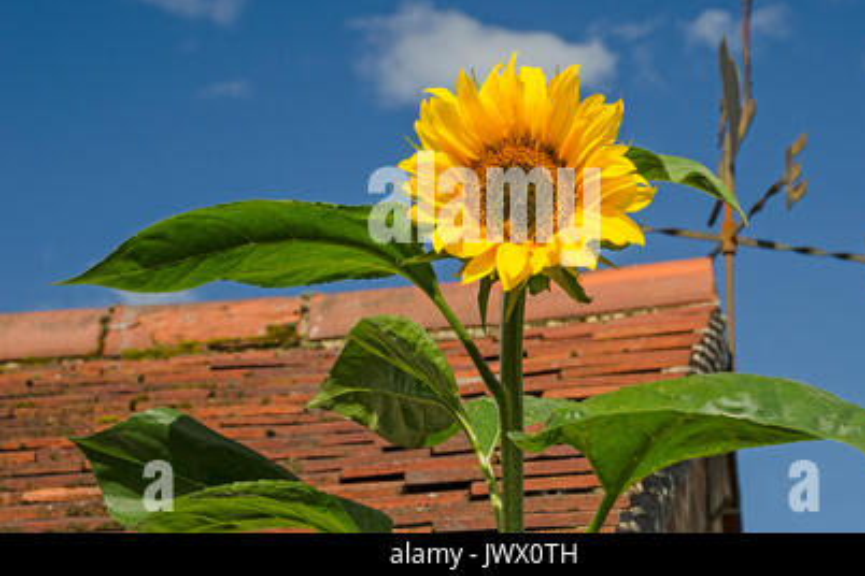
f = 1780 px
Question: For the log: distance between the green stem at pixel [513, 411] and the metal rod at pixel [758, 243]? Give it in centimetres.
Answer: ~252.3 cm

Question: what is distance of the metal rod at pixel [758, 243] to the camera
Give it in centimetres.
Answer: Its depth is about 368.9 cm.

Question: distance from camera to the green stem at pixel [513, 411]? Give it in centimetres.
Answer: 122.8 cm from the camera.

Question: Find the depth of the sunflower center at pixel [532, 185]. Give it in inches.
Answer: Depth: 47.1 in.

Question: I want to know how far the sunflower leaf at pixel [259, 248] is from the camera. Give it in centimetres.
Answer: Maybe 126.3 cm.

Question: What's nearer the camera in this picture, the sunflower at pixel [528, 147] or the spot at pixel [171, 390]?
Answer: That's the sunflower at pixel [528, 147].

